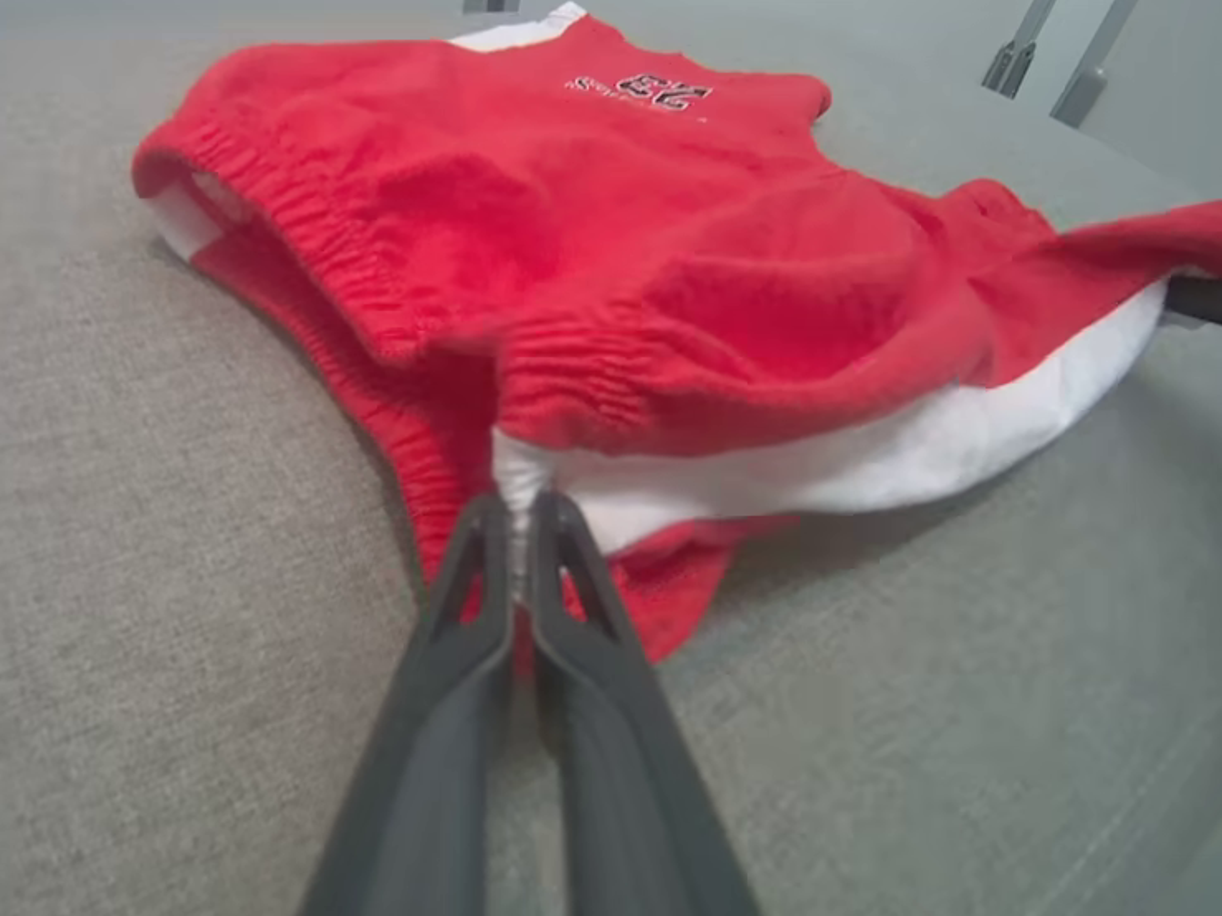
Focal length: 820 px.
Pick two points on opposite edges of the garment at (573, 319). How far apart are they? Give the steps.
Actual span ≈ 23.5 cm
Endpoints: (156, 204), (1036, 448)
Span in pixels = √((1036 − 156)² + (448 − 204)²) = 913 px
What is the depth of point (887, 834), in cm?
15.9
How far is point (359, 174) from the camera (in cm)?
19.1
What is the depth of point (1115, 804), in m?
0.178
